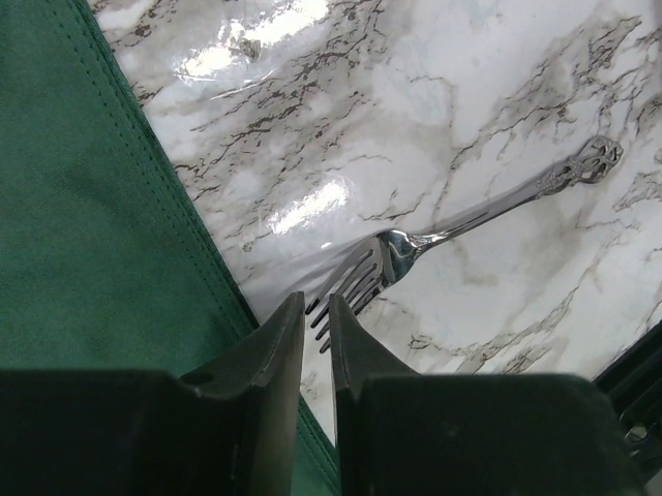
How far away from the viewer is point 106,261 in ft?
0.45

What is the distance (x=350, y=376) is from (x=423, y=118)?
0.428 feet

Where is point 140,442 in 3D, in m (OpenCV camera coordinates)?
(-0.016, 0.016, 0.034)

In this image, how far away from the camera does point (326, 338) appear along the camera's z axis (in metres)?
0.18

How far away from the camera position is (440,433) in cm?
3.1

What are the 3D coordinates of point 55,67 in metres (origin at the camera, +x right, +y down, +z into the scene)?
(-0.082, -0.055, 0.118)

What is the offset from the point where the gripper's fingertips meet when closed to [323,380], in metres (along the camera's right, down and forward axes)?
(0.001, 0.040, 0.038)

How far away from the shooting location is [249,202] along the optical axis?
6.02 inches

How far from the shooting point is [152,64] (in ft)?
0.42

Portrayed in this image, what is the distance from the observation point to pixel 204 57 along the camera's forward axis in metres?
0.13

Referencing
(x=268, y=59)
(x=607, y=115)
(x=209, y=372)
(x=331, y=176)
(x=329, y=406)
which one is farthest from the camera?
(x=607, y=115)

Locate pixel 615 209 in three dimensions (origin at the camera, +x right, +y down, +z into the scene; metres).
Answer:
(0.169, -0.026, 0.241)

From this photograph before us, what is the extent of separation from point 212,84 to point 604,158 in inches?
8.37

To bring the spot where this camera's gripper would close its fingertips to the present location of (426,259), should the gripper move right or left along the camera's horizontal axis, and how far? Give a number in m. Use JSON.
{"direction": "right", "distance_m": 0.051}

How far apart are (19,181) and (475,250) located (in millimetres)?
187

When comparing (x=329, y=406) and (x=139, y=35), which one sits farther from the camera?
(x=329, y=406)

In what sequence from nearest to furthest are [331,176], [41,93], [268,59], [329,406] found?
[41,93], [268,59], [331,176], [329,406]

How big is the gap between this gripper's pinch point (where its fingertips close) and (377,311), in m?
0.05

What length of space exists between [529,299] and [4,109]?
9.67 inches

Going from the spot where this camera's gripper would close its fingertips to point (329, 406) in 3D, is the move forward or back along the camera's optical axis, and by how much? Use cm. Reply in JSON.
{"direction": "forward", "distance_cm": 4.3}

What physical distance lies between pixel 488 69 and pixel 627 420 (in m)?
0.28

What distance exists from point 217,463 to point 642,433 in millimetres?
380

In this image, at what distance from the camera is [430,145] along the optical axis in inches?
7.01

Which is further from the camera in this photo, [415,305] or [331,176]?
[415,305]

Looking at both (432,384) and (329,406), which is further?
(329,406)

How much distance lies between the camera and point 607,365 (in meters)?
0.28

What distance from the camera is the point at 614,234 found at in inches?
9.69
